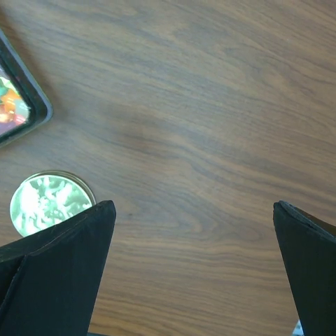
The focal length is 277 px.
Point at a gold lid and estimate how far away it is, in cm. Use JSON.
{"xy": [50, 202], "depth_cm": 28.6}
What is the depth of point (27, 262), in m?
0.073
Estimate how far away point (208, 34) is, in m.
0.285
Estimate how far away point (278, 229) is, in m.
0.142
